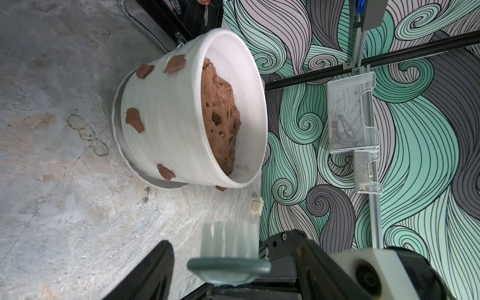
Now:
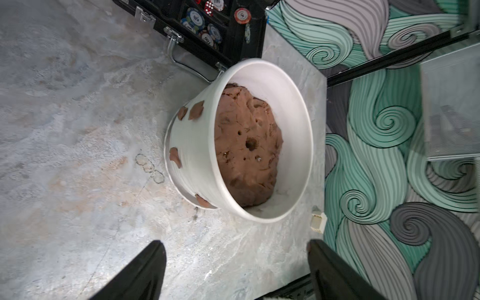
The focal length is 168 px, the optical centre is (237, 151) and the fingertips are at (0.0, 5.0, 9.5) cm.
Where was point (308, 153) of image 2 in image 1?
[264, 134]
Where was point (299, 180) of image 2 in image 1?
[257, 156]
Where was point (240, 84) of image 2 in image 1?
[208, 57]
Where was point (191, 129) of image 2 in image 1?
[164, 84]
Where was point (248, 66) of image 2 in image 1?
[225, 35]
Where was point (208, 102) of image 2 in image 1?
[191, 56]
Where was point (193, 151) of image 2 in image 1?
[167, 109]
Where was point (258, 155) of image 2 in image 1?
[221, 131]
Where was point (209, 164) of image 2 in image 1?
[193, 120]
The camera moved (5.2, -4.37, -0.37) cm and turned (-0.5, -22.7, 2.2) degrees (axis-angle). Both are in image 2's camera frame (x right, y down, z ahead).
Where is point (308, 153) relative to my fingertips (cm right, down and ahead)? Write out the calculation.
In image 1: (264, 134)
Lens distortion: small
Without the rotation = (264, 134) rotated by (0.5, 22.7, -2.2) degrees = (340, 127)
Shift in x = 340 − 308 = 32 px
Pixels from centre = 340 − 237 = 103 px
Depth = (focal length × move right − pixels from centre × move ahead) / shift = (168 × 5.2 − 103 × (-0.37)) / 32 = (873.6 − (-38.11)) / 32 = 911.71 / 32 = 28.5 cm
Right of the camera = (x − centre x) × depth / focal length = (308 − 237) × 28.5 / 168 = 12.0 cm
Down from the camera = (y − centre y) × depth / focal length = (153 − 151) × 28.5 / 168 = 0.3 cm
From the fingertips = (right, down, depth) − fingertips = (12.0, 0.3, 28.5) − (0.0, 5.0, 9.5) = (12.0, -4.7, 19.0) cm
Between the fingers? no
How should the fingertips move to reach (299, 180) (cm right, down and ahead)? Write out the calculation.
In image 1: (257, 156)
Lens distortion: small
Without the rotation = (257, 156) rotated by (0.5, 22.7, -2.2) degrees = (332, 153)
Shift in x = 332 − 299 = 33 px
Pixels from centre = 332 − 237 = 95 px
Depth = (focal length × move right − pixels from centre × move ahead) / shift = (168 × 5.2 − 95 × (-0.37)) / 33 = (873.6 − (-35.15)) / 33 = 908.75 / 33 = 27.5 cm
Right of the camera ≈ 10.1 cm
Down from the camera ≈ 4.4 cm
From the fingertips = (right, down, depth) − fingertips = (10.1, 4.4, 27.5) − (0.0, 5.0, 9.5) = (10.1, -0.6, 18.0) cm
Between the fingers? no
